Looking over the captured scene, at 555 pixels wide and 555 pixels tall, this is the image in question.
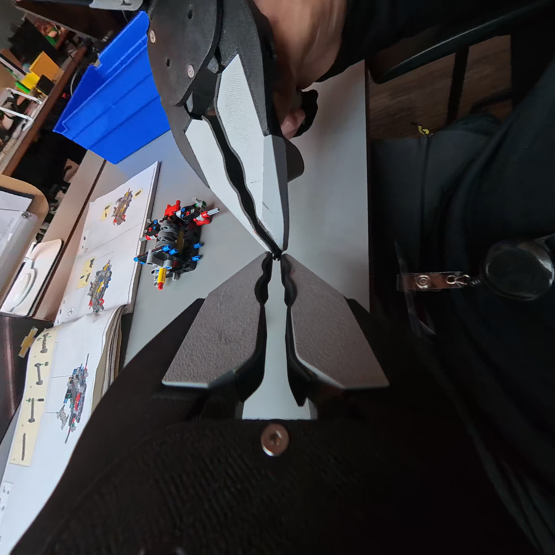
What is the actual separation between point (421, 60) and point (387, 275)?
0.769 feet

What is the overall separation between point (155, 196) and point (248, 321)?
36.8 centimetres

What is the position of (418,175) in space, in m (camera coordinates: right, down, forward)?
(0.167, -0.121, 0.276)

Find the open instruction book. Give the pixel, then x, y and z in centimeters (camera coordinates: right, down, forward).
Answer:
(114, 240), at (-26.1, -6.0, 37.3)

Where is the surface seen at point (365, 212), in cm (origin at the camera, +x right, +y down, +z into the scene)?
(7.1, -5.3, 18.8)

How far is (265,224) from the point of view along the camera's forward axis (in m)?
0.14

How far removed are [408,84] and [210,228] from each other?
53.57 inches

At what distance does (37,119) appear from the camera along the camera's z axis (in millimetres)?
1352

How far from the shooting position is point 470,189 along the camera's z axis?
0.532 feet

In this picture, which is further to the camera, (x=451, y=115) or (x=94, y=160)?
(x=451, y=115)

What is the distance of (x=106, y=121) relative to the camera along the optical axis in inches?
16.25

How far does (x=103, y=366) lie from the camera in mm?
253

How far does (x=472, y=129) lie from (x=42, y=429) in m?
0.61

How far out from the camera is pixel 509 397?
5.33 inches

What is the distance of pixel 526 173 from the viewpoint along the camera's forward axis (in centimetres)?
12.5

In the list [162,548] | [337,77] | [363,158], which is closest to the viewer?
[162,548]

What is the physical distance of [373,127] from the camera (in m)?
1.09

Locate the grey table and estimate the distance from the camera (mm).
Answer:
(330, 210), 205 mm

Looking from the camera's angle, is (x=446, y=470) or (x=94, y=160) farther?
(x=94, y=160)
